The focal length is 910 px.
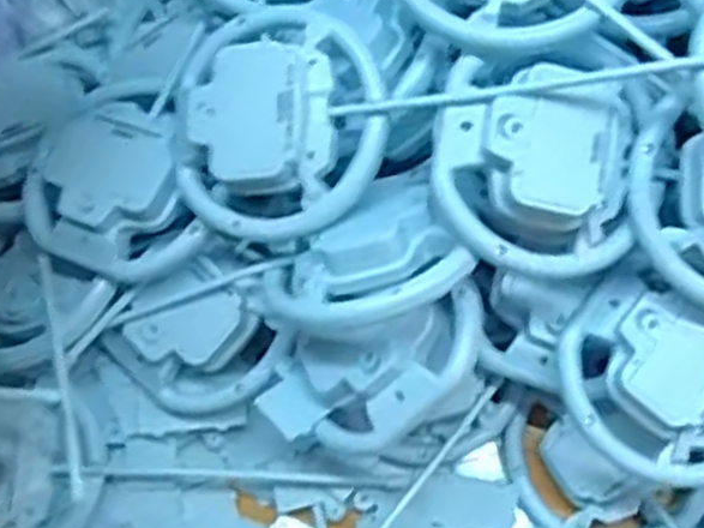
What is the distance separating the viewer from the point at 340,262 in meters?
0.389

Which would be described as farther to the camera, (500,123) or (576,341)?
(576,341)

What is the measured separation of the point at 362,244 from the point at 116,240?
12.4 centimetres

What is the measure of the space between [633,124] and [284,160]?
0.489 ft

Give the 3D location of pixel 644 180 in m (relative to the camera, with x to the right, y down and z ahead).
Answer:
(0.122, -0.035, 0.370)

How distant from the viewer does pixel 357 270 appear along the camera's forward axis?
1.269 feet

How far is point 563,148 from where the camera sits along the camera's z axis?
14.22 inches

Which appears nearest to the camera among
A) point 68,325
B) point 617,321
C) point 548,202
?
point 548,202

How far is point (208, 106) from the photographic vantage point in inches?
15.88

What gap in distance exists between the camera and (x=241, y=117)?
0.395 metres

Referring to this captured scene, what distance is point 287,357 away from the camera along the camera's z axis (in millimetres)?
438

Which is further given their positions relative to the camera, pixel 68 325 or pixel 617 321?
pixel 68 325

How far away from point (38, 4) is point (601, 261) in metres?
0.250

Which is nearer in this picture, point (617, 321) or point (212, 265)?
point (617, 321)

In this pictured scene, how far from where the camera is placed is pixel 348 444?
0.414 m

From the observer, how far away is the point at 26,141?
0.477 meters

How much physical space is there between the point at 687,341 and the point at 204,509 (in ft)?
0.824

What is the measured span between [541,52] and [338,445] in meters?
0.197

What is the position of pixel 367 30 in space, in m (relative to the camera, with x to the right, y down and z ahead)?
(0.007, -0.106, 0.407)

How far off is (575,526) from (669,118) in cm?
20.6

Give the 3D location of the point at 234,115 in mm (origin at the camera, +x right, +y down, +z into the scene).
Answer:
(-51, -65, 397)

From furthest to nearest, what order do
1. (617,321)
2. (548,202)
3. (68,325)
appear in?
1. (68,325)
2. (617,321)
3. (548,202)

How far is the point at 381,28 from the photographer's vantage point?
1.347ft
